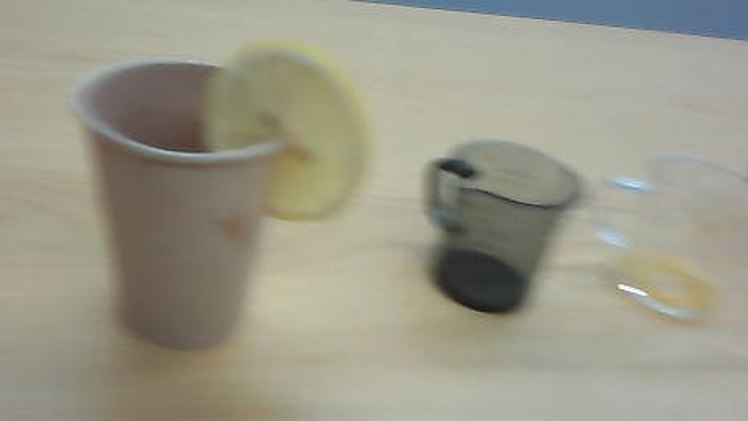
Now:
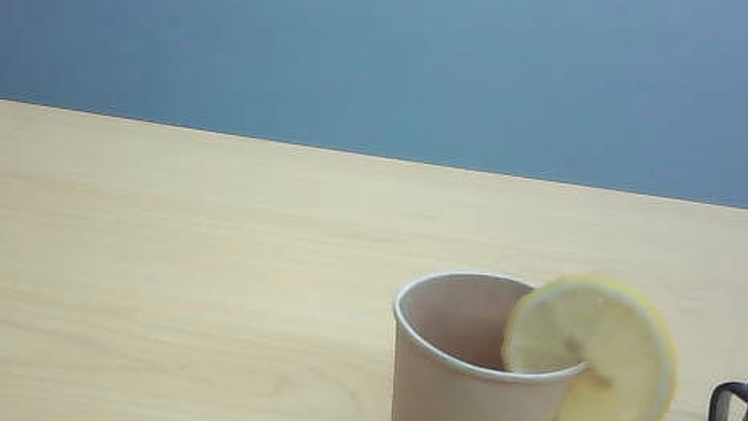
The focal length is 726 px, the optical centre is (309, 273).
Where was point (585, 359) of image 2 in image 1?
[282, 133]
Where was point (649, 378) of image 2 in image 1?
[346, 144]
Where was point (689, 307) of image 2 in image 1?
[417, 108]
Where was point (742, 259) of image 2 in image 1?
[464, 61]
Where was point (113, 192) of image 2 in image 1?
out of view
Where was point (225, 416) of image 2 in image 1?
out of view
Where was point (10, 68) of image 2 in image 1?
out of view
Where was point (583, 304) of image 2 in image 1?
[277, 76]
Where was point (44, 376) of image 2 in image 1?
out of view
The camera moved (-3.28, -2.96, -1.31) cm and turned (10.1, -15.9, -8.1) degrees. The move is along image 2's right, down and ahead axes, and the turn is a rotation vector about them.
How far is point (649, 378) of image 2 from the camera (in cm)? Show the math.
Match in image 1: (346, 144)
Lens distortion: small
Corrected for the turn = (346, 144) rotated by (-10.1, 15.9, 8.1) degrees = (564, 292)
Shift in y = 292 - 378 = -86 px
Pixels from centre = 292 - 273 = 19 px
Depth = (focal length * move down - pixels from centre * move ahead) / shift = (726 * (-2.96) - 19 * (-1.31)) / (-86) = (-2148.96 - (-24.89)) / (-86) = -2124.07 / (-86) = 24.7 cm
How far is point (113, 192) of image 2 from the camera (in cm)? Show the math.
Match in image 1: out of view, so can't triangulate
Depth by eye ≈ 57.4 cm
